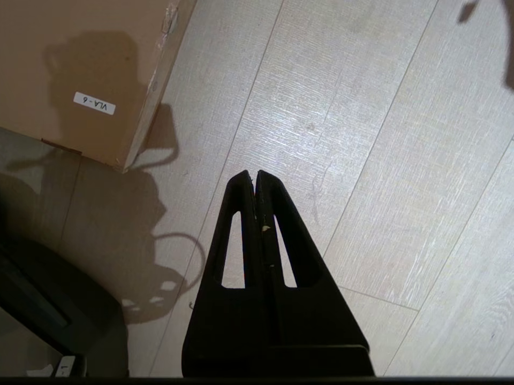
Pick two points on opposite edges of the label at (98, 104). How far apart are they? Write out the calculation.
Actual size ≈ 4.1 cm
Opposite edges: (74, 96), (114, 110)
Size in pixels = √((114 - 74)² + (110 - 96)²) = 42 px
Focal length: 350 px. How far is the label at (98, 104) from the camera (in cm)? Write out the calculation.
Depth = focal length × actual size / size in pixels = 350 × 4.1 / 42 = 34.2 cm
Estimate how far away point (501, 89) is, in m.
0.47
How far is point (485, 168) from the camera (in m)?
0.51
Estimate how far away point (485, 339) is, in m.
0.59
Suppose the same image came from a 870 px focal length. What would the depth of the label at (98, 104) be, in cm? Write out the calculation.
Depth = focal length × actual size / size in pixels = 870 × 4.1 / 42 = 84.9 cm
